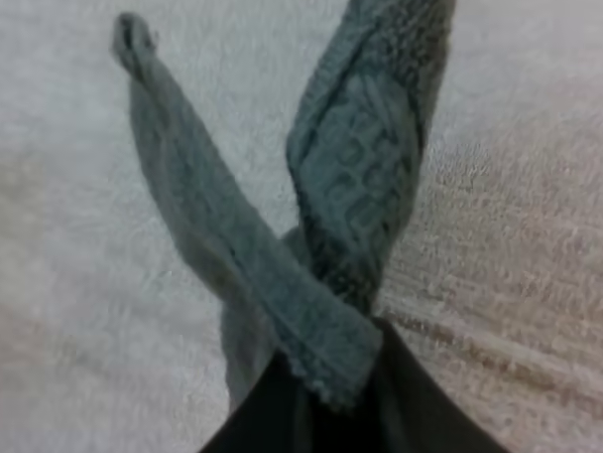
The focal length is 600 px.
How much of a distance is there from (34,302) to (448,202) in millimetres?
293

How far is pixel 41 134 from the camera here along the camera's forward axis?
1.506ft

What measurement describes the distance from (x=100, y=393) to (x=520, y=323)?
268 millimetres

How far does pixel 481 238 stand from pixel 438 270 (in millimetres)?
31

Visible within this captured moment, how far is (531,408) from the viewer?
1.069 feet

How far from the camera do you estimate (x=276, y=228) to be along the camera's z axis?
1.284 feet

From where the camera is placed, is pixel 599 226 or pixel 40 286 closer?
pixel 599 226

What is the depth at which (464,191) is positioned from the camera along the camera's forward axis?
36.1cm

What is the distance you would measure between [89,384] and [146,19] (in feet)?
0.869

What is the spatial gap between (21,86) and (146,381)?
0.827 feet

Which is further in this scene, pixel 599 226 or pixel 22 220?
pixel 22 220

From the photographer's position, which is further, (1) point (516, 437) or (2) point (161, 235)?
(2) point (161, 235)

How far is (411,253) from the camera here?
14.27 inches

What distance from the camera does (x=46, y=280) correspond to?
16.98 inches

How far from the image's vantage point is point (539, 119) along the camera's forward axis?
0.358 meters

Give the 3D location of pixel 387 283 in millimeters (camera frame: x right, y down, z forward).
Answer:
(52, 34, 363)

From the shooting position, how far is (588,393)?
0.320m

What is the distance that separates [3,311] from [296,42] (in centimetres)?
28.1

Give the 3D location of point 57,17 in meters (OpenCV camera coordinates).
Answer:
(-0.191, -0.163, 0.480)

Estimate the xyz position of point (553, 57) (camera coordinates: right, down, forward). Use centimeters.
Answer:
(15.0, -10.1, 36.3)

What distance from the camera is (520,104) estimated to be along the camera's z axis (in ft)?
1.189
